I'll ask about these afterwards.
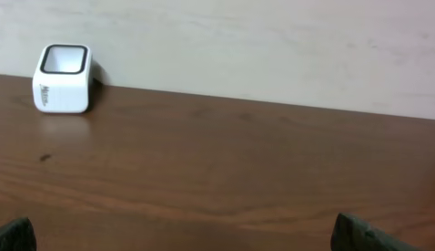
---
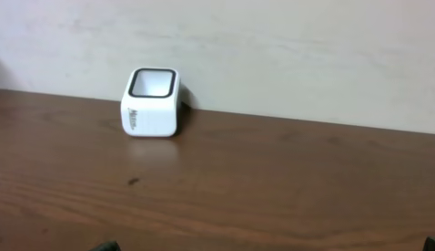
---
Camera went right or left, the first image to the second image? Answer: left
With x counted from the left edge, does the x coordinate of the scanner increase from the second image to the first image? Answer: no
